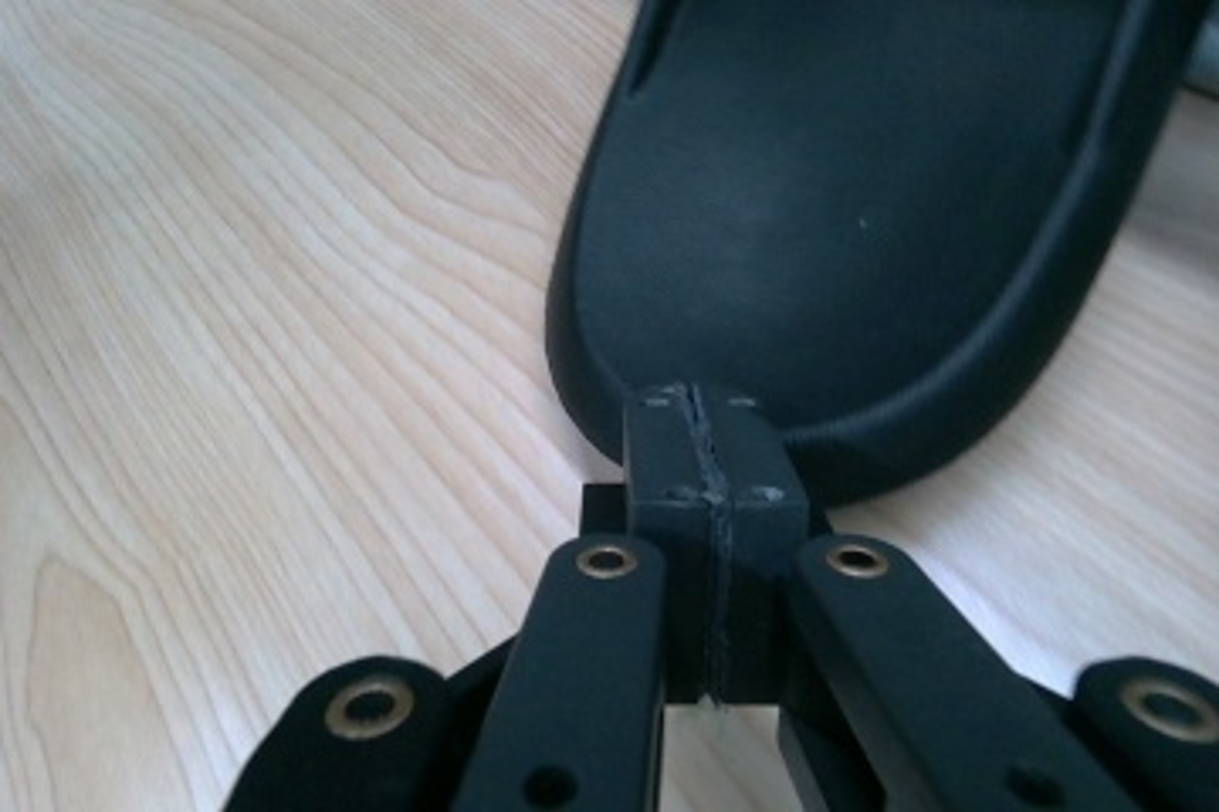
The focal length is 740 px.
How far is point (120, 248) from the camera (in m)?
0.20
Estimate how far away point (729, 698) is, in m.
0.08
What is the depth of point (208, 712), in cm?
13.0
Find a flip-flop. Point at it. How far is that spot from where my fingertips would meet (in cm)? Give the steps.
Where the fingertips would meet: pixel (685, 461), depth: about 11.2 cm
Flip-flop: pixel (865, 160), depth: about 11.1 cm
Forward = object depth - fingertip depth = 11.1 - 11.2 = -0.1 cm
Right of the fingertips: about 2.7 cm
Down from the fingertips: about -4.6 cm
Distance = sqrt(forward^2 + right^2 + down^2) = sqrt((-0.1)^2 + 2.7^2 + (-4.6)^2) = 5.3 cm
